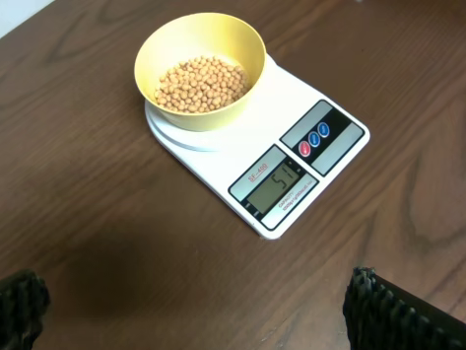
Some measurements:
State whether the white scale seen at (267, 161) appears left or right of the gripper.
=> The answer is right.
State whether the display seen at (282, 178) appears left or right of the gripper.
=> The answer is right.
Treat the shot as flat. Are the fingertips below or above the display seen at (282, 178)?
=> The fingertips appear below the display seen at (282, 178) in the shot.
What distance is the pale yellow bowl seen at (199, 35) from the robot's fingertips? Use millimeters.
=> The fingertips are 289 mm from the pale yellow bowl seen at (199, 35).
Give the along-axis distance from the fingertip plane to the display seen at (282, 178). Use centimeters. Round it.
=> 20 cm ahead.
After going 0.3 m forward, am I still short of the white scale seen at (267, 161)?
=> No
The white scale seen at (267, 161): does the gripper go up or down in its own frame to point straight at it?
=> To aim directly at the white scale seen at (267, 161), the end effector must shift, in its own frame, down.
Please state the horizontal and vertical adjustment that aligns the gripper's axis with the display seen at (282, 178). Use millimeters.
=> Aligning the claw with the display seen at (282, 178) in the gripper's frame takes 78 mm right and 59 mm down.
